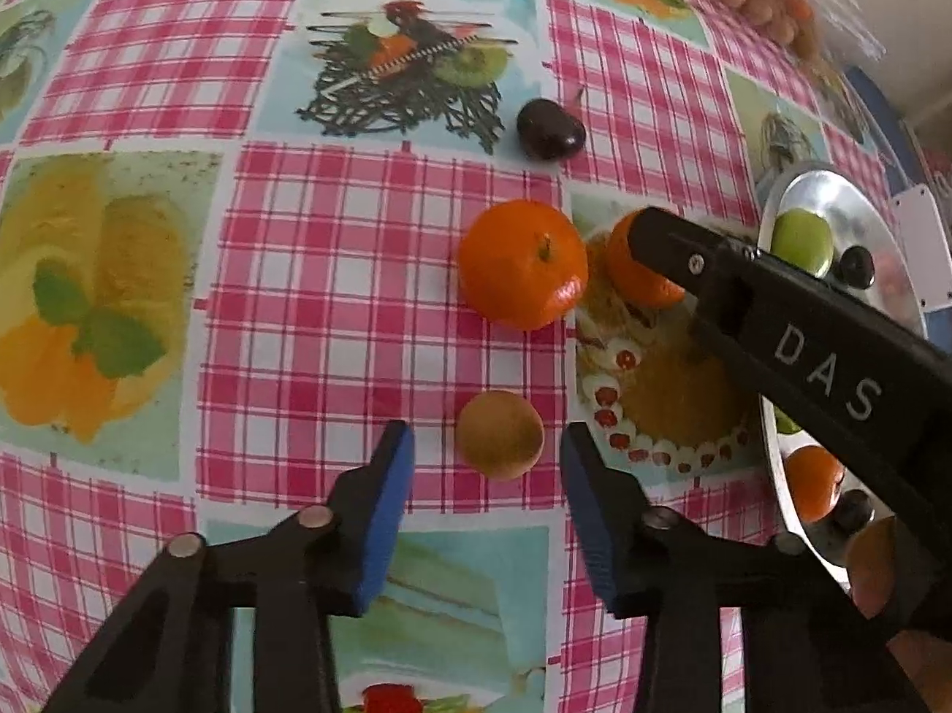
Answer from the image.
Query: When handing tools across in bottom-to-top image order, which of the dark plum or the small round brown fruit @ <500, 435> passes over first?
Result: The small round brown fruit
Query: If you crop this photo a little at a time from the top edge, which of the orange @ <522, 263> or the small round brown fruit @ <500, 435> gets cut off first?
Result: The orange
